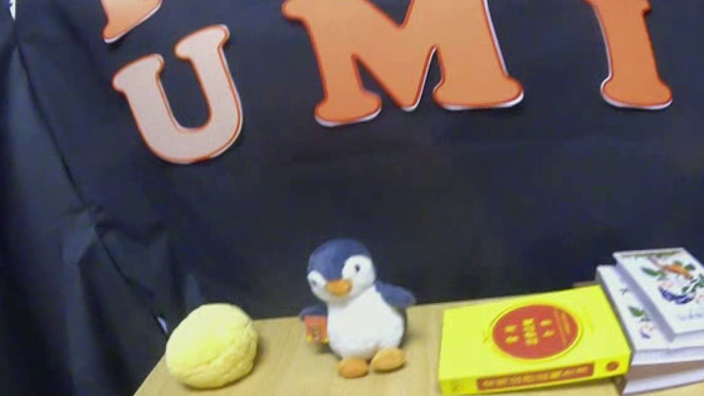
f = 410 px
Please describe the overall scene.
A light wooden surface stands before a dark cloth backdrop decorated with large orange and pale peach letters. On the surface, from left to right, are a round yellow object, a plush penguin, a thick yellow book or box, and a stack of white items with a colourful illustration on top. The image is slightly blurred.
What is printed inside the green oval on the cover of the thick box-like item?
The oval on the cover is red rather than green, and it contains yellow characters.
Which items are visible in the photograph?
Round yellow object, plush penguin, yellow book or box, stacked white items, wooden surface, dark cloth, cut-out letters.
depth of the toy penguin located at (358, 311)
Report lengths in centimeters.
Approximately 56.2 centimetres
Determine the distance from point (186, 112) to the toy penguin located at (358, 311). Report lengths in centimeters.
Approximately 58.0 centimetres
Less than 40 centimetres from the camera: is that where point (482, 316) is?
No
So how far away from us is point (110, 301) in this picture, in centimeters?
Approximately 92.6 centimetres
